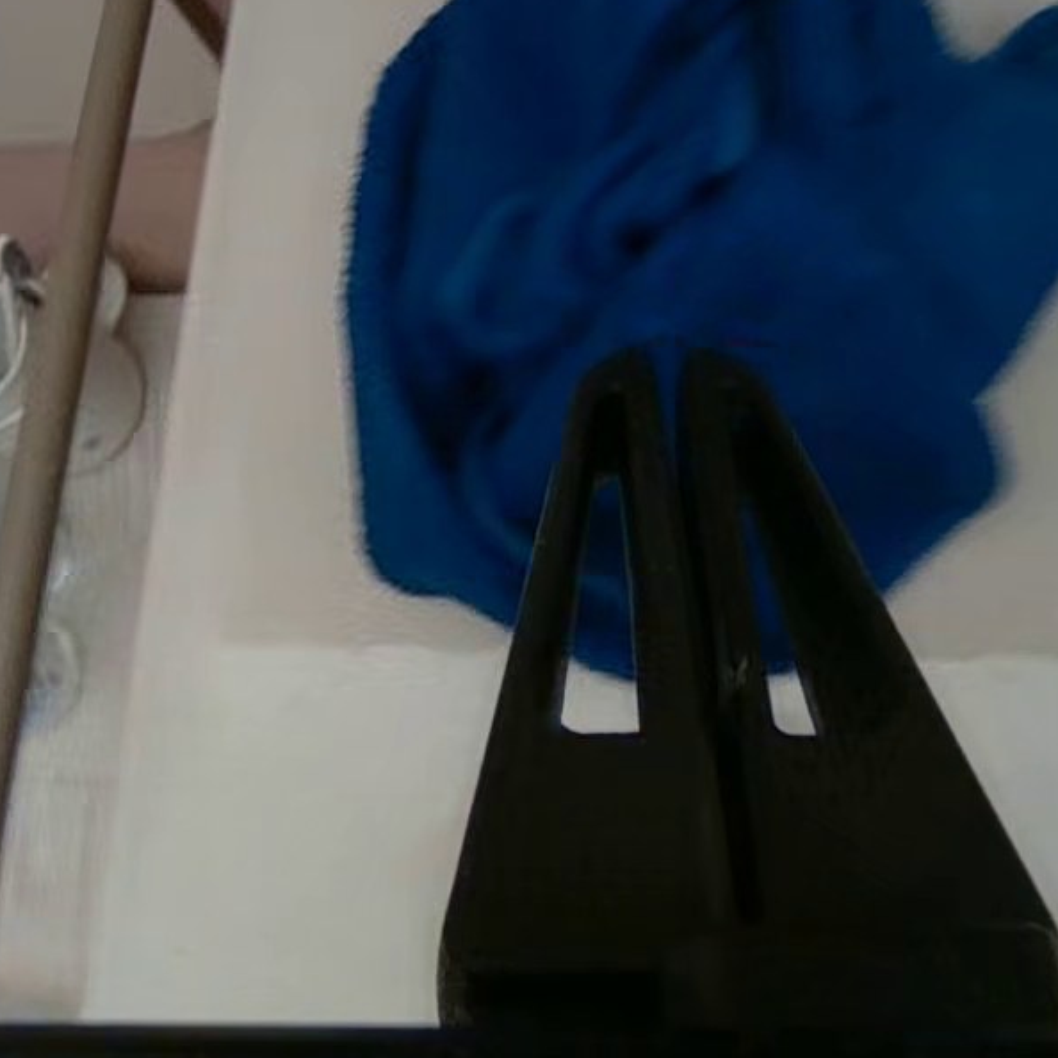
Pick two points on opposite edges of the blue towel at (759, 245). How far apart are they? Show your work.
Real span ≈ 13.2 cm
Edges: (373, 106), (1018, 339)
Apparent span = √((1018 − 373)² + (339 − 106)²) = 686 px
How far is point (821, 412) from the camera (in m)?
0.186
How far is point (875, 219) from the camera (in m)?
0.191
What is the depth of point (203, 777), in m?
0.229
